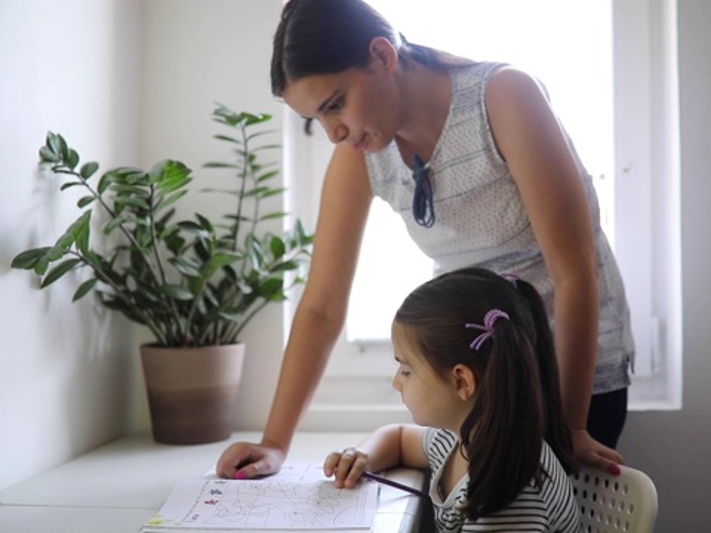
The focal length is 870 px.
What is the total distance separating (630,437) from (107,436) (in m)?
0.98

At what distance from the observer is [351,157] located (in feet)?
4.32

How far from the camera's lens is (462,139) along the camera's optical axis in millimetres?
1166

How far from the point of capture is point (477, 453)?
98 centimetres

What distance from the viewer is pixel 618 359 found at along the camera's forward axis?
4.00 feet

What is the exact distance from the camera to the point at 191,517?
1.06m

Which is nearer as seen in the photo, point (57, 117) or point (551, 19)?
point (57, 117)

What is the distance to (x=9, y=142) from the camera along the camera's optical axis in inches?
50.3

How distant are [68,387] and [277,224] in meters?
0.51

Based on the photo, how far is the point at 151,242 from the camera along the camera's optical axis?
1513mm

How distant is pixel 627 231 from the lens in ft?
5.79

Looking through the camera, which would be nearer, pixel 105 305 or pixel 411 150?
pixel 411 150

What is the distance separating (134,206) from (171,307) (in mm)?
186

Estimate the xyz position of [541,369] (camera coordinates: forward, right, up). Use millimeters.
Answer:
(1062, 230, -127)

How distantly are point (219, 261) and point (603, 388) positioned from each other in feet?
2.22

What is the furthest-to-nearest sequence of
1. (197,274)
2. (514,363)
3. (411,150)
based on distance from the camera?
(197,274)
(411,150)
(514,363)

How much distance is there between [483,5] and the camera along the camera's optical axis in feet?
5.96

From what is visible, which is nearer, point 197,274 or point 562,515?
point 562,515

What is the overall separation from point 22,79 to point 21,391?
0.47 m

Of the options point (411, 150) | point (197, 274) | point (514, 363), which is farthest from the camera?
point (197, 274)

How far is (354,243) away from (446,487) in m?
0.41

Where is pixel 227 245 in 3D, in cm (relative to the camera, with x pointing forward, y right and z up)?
(168, -24, 4)

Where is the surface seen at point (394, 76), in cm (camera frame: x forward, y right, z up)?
(115, 5, 25)
